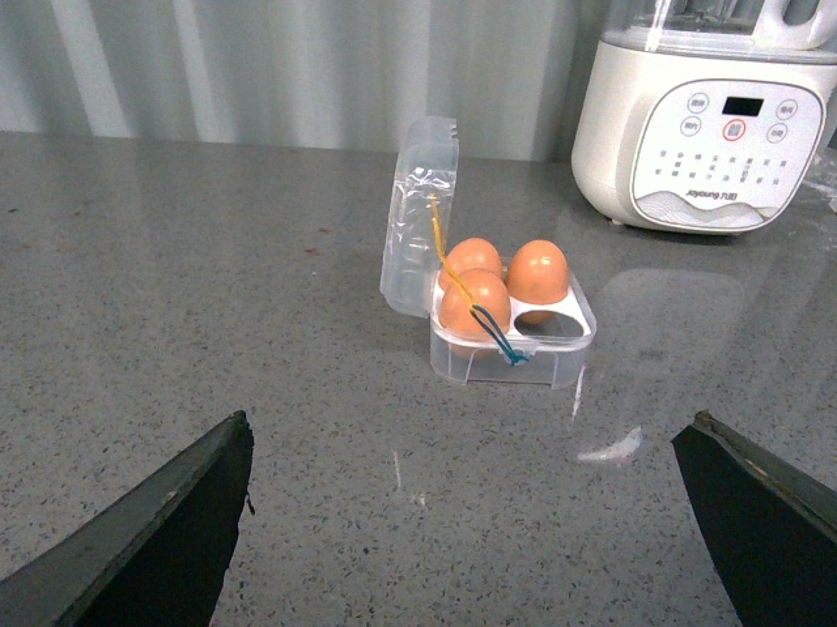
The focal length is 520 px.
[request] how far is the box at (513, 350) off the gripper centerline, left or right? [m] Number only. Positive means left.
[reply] -0.047
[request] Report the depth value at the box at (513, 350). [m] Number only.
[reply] 0.302
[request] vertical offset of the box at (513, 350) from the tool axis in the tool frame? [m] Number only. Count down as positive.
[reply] 0.096
